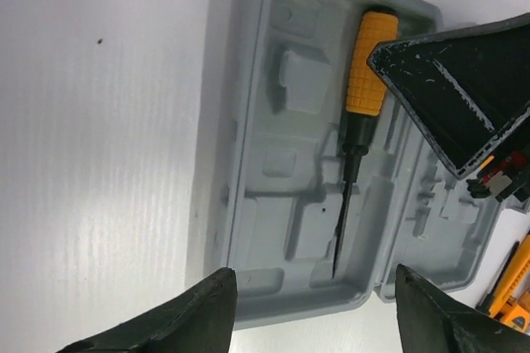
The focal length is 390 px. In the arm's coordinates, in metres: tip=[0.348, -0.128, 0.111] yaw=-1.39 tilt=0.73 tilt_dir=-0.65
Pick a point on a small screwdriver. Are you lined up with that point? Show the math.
Small screwdriver: at (378, 27)
Where the gripper would land if lowered vertically: (230, 210)
Offset right in the picture ≈ 0.086 m
Offset up in the picture ≈ 0.093 m
Picture right, in the arm's axes = (cos(yaw), sin(yaw)) = (cos(-1.39), sin(-1.39)) = (0.180, -0.984)
Picture up, in the arm's axes = (-sin(yaw), cos(yaw)) = (0.984, 0.180)
Move = offset right × picture right + offset up × picture up = 0.086 × (0.180, -0.984) + 0.093 × (0.984, 0.180) = (0.107, -0.068) m
Goal = tip + move = (0.348, -0.128) + (0.107, -0.068) = (0.455, -0.196) m
Length of the move = √(0.107² + (-0.068)²) = 0.127 m
Lined up (within 0.02 m)? 0.127 ≥ 0.02, so no
